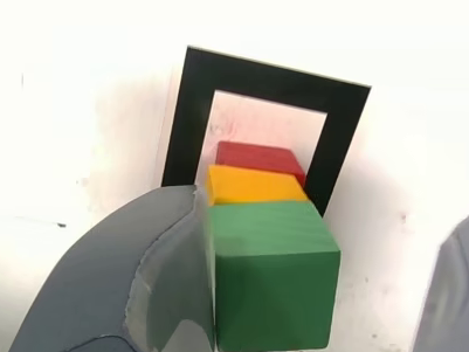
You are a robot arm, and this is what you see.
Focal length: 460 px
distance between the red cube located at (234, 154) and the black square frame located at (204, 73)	1.7 inches
